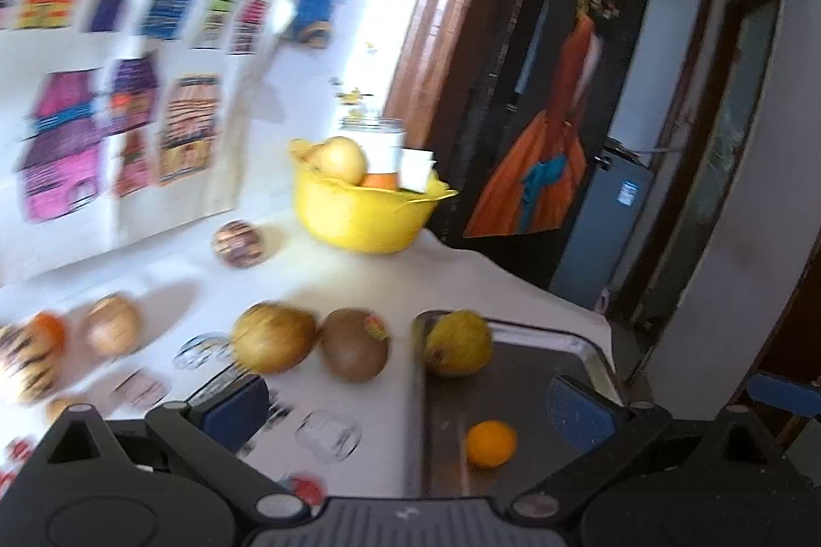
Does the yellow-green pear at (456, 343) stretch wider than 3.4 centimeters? yes
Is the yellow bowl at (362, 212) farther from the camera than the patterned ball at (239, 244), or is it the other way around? the yellow bowl
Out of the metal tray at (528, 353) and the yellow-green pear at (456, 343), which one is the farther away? the metal tray
